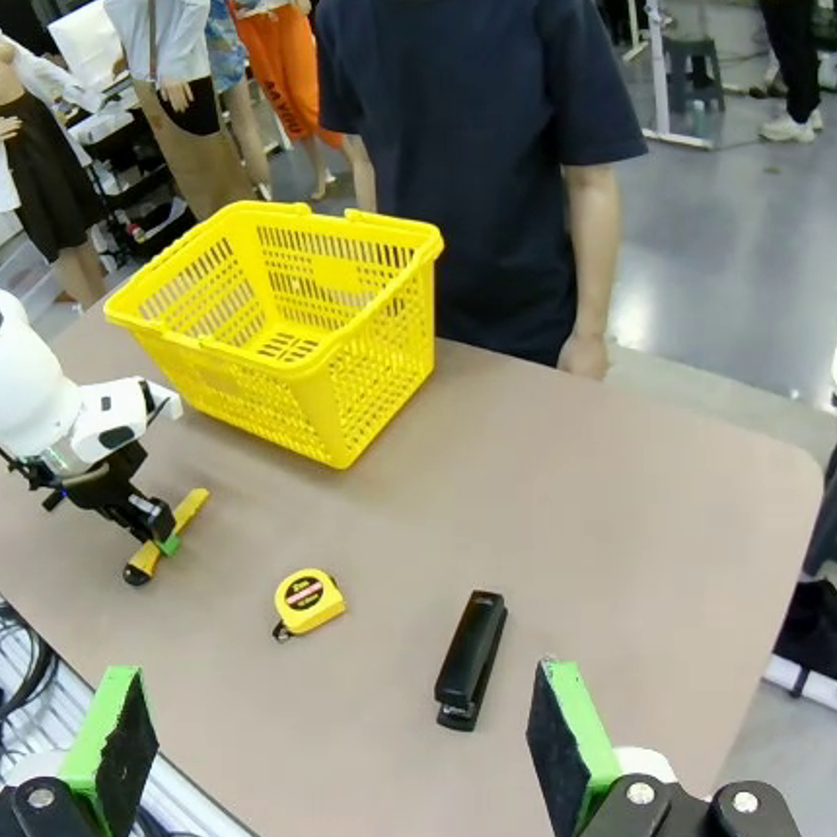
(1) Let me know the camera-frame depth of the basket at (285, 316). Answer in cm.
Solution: 99.0
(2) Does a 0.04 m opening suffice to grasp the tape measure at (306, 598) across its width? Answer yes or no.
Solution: No.
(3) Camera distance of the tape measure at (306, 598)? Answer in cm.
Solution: 66.9
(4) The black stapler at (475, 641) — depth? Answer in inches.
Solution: 22.3
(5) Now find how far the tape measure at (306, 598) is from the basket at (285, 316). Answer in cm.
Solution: 46.8
